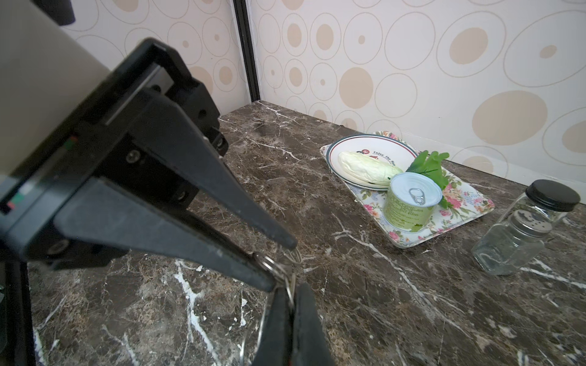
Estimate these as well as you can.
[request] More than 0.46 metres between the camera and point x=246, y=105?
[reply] yes
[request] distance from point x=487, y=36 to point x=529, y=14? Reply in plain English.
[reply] Point x=487, y=36 and point x=529, y=14 sit about 0.050 metres from each other.
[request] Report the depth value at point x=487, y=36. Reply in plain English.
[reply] Point x=487, y=36 has a depth from the camera of 0.377 metres.
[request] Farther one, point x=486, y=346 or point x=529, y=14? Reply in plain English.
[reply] Between point x=486, y=346 and point x=529, y=14, the more distant from the lens is point x=529, y=14.
